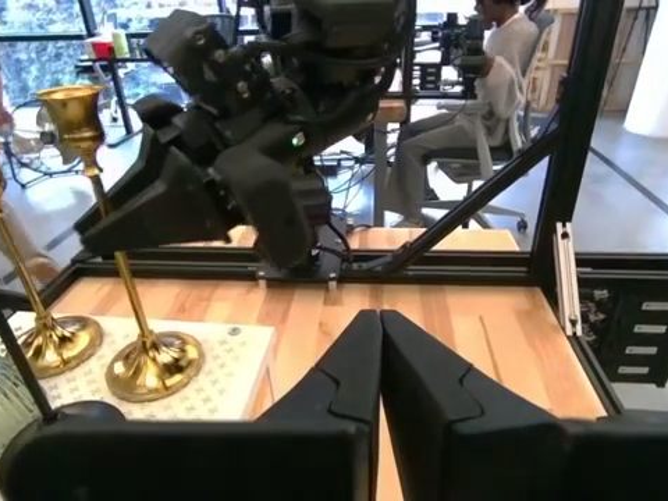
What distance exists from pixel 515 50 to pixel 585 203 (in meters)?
1.407

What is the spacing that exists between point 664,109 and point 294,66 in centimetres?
542.6

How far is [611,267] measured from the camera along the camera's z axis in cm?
75.6

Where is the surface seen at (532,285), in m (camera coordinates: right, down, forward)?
(0.329, 0.059, 0.739)

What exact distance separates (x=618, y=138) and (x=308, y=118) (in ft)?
17.718

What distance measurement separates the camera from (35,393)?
9.99 inches

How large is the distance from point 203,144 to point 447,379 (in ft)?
0.756

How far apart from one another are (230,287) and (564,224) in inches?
21.29

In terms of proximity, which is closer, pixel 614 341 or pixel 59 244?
pixel 614 341

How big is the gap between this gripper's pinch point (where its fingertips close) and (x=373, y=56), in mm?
206

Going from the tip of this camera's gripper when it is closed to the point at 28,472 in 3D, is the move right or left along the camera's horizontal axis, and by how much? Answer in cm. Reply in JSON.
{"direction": "left", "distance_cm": 3.6}

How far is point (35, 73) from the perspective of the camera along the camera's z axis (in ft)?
16.291

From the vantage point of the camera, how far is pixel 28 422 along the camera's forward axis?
11.63 inches

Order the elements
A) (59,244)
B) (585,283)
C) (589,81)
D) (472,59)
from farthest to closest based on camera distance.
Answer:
(59,244) → (472,59) → (585,283) → (589,81)

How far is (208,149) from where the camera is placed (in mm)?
266

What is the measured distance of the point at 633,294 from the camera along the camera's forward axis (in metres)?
0.722

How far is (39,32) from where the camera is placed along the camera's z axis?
4.805 metres

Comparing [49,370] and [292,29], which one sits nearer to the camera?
[292,29]

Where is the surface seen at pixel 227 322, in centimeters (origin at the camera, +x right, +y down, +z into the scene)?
(-15.8, 10.7, 67.1)

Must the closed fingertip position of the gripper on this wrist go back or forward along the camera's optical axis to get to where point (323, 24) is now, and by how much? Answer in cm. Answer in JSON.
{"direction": "forward", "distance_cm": 14.2}

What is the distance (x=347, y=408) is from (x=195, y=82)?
0.765ft

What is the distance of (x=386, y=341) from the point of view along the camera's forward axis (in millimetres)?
87

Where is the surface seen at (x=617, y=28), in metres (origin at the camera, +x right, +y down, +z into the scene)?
(0.356, -0.279, 0.559)

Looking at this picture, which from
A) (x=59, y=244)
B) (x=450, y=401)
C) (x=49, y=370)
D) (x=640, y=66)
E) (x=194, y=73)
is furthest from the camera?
(x=640, y=66)

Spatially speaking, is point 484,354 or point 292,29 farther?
point 484,354

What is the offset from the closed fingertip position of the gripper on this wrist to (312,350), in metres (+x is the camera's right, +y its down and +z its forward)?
(-0.041, 0.115, 0.504)

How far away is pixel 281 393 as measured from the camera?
0.543 meters
